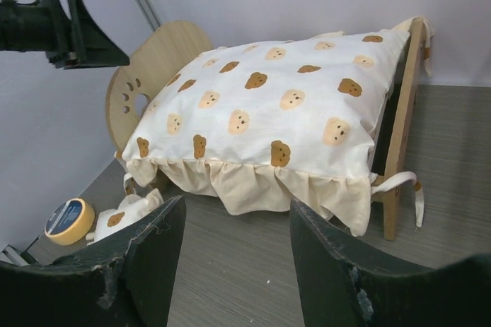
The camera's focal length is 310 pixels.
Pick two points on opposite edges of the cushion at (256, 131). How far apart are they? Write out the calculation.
Real size ~ 31.6 cm
Opposite edges: (239, 213), (277, 41)
Size in pixels = sqrt((277 - 239)**2 + (213 - 41)**2) = 176 px
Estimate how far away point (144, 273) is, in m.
0.089
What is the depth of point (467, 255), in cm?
40.8
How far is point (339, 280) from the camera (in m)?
0.074
